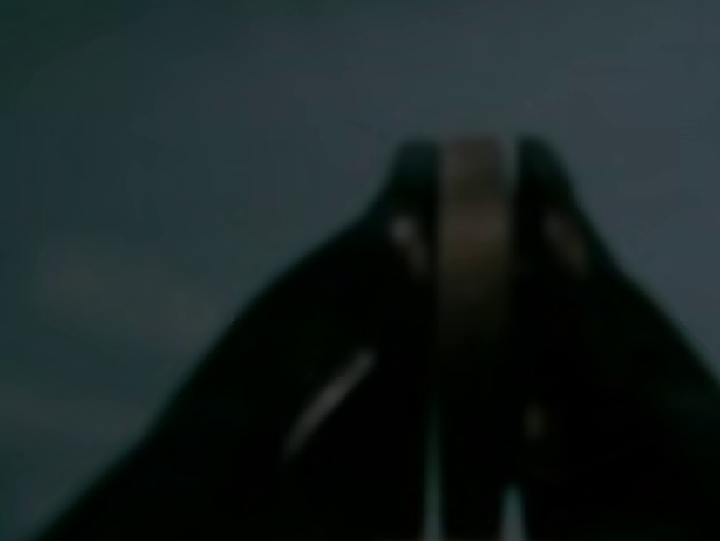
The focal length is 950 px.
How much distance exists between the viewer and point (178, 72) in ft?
0.657

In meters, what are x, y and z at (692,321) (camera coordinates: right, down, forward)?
(0.070, 0.011, 0.190)

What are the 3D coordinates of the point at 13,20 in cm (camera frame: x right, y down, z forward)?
(-6.9, -5.1, 20.3)

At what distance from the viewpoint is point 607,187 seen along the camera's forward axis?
0.630 ft

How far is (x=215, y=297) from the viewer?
199 mm

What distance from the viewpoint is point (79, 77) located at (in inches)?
7.96

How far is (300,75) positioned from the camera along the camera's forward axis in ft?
0.650

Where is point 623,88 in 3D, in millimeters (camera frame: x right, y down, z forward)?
(55, -38, 192)

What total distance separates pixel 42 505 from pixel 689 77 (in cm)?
16.0

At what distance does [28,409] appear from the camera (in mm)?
203

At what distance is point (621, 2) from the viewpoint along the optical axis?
0.633ft

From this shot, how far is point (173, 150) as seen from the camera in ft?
0.657

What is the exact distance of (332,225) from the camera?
0.644ft
